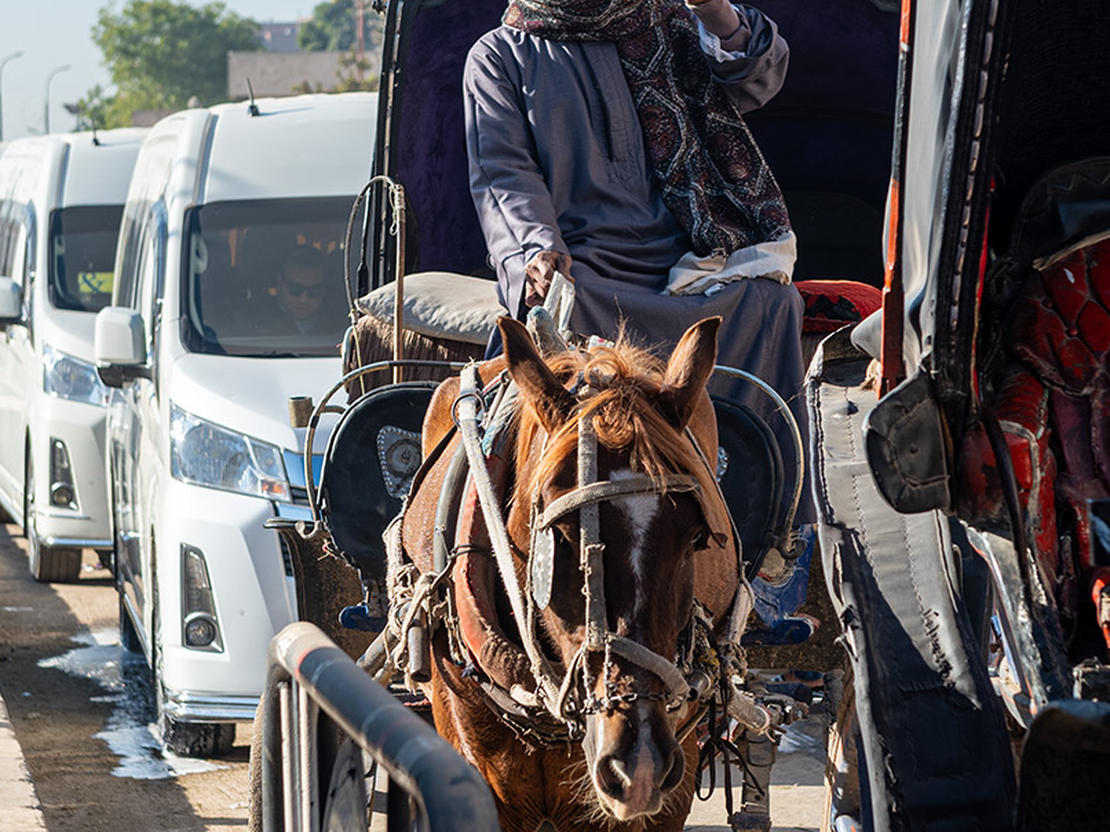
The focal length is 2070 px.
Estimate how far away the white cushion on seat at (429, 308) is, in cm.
559.4
